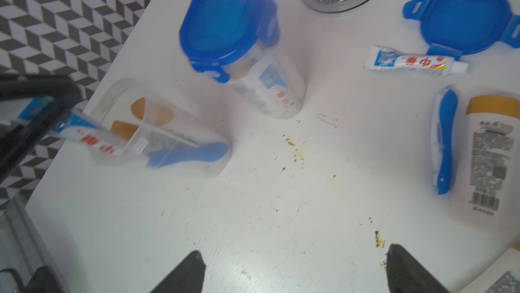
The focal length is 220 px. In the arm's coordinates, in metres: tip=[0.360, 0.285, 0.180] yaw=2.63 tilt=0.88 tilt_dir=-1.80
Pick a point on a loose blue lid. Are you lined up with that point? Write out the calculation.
Loose blue lid: at (468, 19)
Going straight down, the gripper lands at: (330, 240)
Offset right in the image ≈ 0.175 m
Offset up in the image ≈ 0.223 m
Image right, in the arm's axes = (cos(yaw), sin(yaw)) = (cos(2.63), sin(2.63)) = (-0.872, 0.490)
Image up, in the arm's axes = (-sin(yaw), cos(yaw)) = (-0.490, -0.872)
Move = offset right * image right + offset up * image up = 0.175 * (-0.872, 0.490) + 0.223 * (-0.490, -0.872) = (-0.262, -0.109) m
Target = tip + move = (0.360, 0.285) + (-0.262, -0.109) = (0.098, 0.176) m
Length of the move = sqrt((-0.262)^2 + (-0.109)^2) = 0.284 m
Lined up (within 0.02 m)? 0.284 >= 0.02, so no
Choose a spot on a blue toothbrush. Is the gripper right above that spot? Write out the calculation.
Blue toothbrush: at (189, 153)
Going straight down, the gripper lands at: (330, 240)
Offset right in the image ≈ -0.150 m
Offset up in the image ≈ 0.087 m
Image right, in the arm's axes = (cos(yaw), sin(yaw)) = (cos(2.63), sin(2.63)) = (-0.872, 0.490)
Image up, in the arm's axes = (-sin(yaw), cos(yaw)) = (-0.490, -0.872)
Move = offset right * image right + offset up * image up = -0.150 * (-0.872, 0.490) + 0.087 * (-0.490, -0.872) = (0.088, -0.149) m
Target = tip + move = (0.360, 0.285) + (0.088, -0.149) = (0.448, 0.136) m
Length of the move = sqrt(0.088^2 + (-0.149)^2) = 0.173 m
Lined up (within 0.02 m)? 0.173 >= 0.02, so no
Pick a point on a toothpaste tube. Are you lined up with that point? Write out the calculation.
Toothpaste tube: at (88, 137)
Going straight down, the gripper lands at: (330, 240)
Offset right in the image ≈ -0.178 m
Offset up in the image ≈ 0.076 m
Image right, in the arm's axes = (cos(yaw), sin(yaw)) = (cos(2.63), sin(2.63)) = (-0.872, 0.490)
Image up, in the arm's axes = (-sin(yaw), cos(yaw)) = (-0.490, -0.872)
Move = offset right * image right + offset up * image up = -0.178 * (-0.872, 0.490) + 0.076 * (-0.490, -0.872) = (0.118, -0.153) m
Target = tip + move = (0.360, 0.285) + (0.118, -0.153) = (0.478, 0.132) m
Length of the move = sqrt(0.118^2 + (-0.153)^2) = 0.193 m
Lined up (within 0.02 m)? 0.193 >= 0.02, so no
